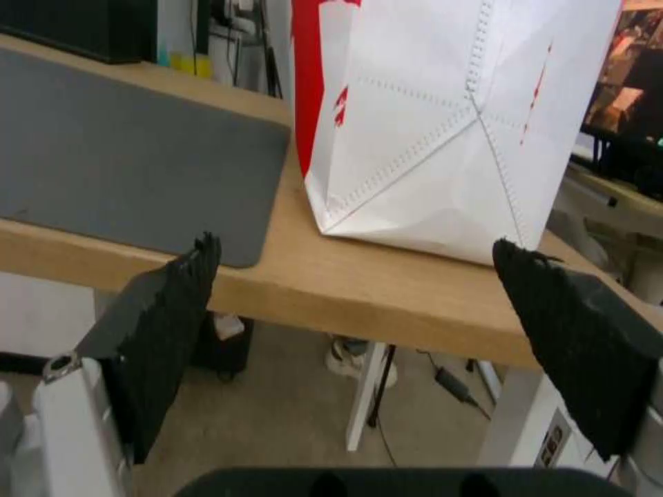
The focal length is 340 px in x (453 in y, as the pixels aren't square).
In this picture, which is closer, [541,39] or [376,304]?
[376,304]

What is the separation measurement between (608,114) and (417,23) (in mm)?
1173

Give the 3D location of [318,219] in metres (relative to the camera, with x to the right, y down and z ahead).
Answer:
(-0.011, -0.016, 0.273)

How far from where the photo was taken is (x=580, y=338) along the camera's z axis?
0.285 ft

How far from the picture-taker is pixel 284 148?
0.45 m

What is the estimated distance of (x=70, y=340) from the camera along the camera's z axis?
1.01 metres

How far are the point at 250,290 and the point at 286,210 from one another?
0.10 metres

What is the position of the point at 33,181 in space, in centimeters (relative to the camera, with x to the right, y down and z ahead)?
(-21.3, -3.4, 23.6)

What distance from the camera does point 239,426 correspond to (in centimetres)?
103.0

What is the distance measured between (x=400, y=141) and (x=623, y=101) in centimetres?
118.2

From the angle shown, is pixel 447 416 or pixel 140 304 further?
pixel 447 416

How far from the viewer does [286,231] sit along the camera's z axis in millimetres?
265

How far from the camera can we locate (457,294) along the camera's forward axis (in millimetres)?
243

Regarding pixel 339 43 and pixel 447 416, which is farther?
pixel 447 416

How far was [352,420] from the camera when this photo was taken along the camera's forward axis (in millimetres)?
1059

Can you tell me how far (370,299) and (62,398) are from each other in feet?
0.55

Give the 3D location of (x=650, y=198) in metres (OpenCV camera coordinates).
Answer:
(0.978, -0.109, 1.012)

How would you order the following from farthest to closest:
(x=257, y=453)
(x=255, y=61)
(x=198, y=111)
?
(x=255, y=61) > (x=257, y=453) > (x=198, y=111)

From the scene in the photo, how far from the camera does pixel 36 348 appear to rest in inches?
39.58

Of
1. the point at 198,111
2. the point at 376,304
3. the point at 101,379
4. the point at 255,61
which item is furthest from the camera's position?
the point at 255,61

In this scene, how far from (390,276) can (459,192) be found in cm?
8.0

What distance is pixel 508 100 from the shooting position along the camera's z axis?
0.25 metres
